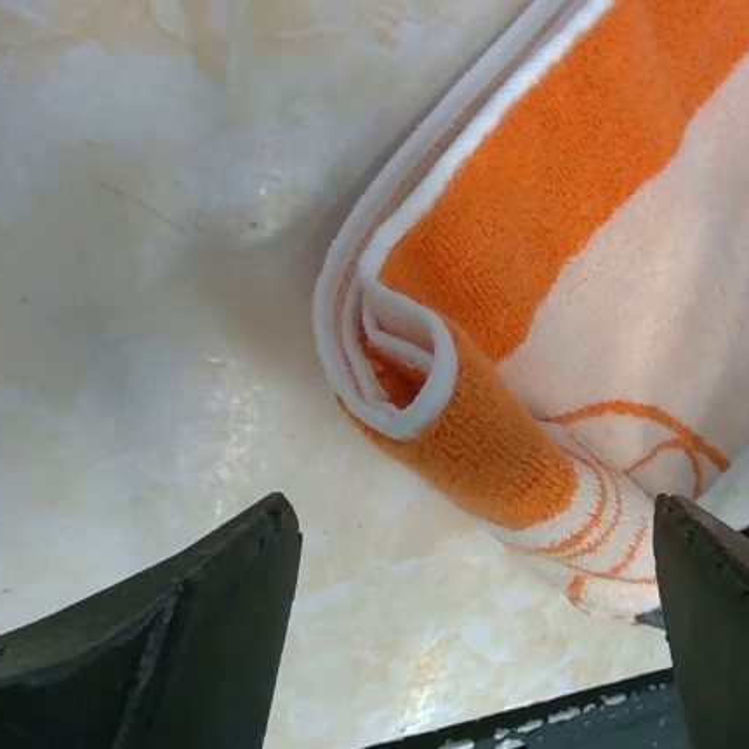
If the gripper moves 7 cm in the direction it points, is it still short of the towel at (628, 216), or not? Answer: Yep.
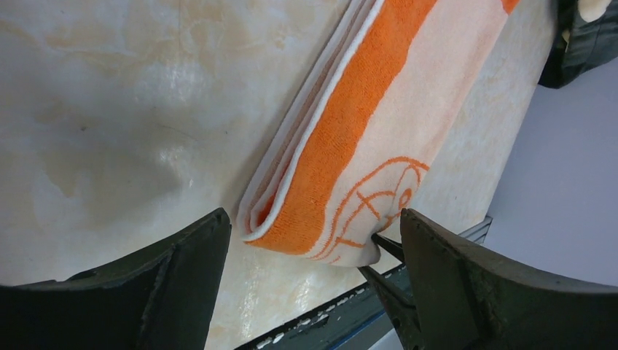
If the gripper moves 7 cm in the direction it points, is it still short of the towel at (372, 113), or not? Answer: Yep.
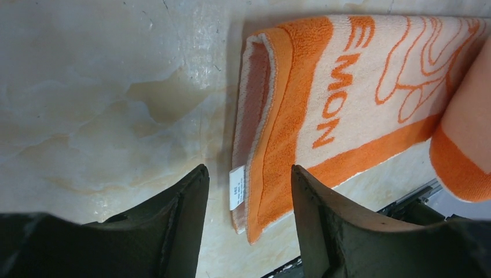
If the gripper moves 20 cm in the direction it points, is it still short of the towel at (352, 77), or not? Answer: Nope.
